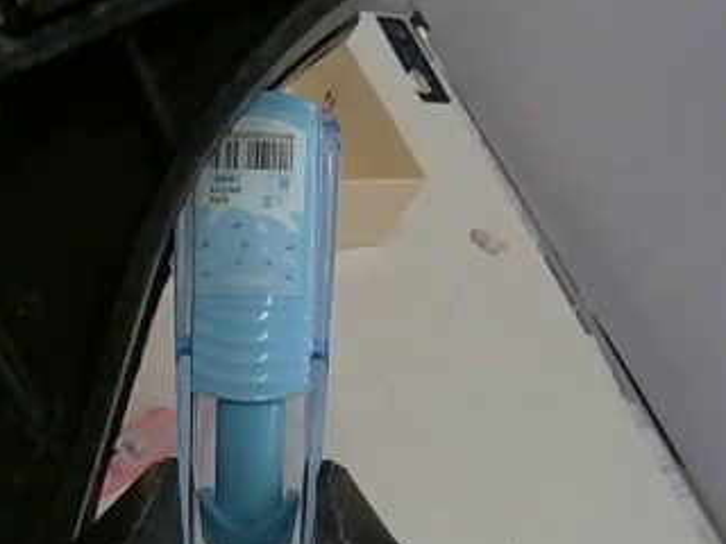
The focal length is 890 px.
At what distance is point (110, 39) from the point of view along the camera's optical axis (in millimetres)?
115

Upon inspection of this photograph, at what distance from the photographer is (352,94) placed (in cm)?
65.8

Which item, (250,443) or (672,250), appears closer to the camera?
(250,443)

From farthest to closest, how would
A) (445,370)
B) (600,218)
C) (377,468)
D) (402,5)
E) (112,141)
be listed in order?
(402,5) > (600,218) > (445,370) > (377,468) > (112,141)

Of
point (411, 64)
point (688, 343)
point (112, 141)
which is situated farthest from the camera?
point (411, 64)

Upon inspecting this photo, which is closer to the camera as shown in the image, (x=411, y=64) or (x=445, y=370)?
(x=445, y=370)

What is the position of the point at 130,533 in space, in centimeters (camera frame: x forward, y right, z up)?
(10.4, -2.8, -3.2)

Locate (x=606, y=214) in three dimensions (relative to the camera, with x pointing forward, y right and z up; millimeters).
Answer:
(740, 193, 44)

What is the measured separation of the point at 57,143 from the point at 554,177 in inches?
27.27

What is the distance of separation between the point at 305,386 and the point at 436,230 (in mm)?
569

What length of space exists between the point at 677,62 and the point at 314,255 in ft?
2.020

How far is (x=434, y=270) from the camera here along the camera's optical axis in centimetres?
66.8

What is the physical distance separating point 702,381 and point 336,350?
287 millimetres

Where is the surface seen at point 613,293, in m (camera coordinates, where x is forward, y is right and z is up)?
(0.738, 0.200, -0.019)

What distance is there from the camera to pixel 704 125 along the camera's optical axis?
67.1 centimetres

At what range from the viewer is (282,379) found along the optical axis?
134 mm

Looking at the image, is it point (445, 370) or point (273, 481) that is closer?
point (273, 481)

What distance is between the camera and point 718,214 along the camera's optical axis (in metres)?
0.664

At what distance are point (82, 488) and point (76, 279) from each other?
3.2 centimetres

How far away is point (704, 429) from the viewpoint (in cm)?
67.6

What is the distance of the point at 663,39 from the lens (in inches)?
27.39

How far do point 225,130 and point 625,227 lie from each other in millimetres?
647

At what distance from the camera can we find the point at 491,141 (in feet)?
2.747
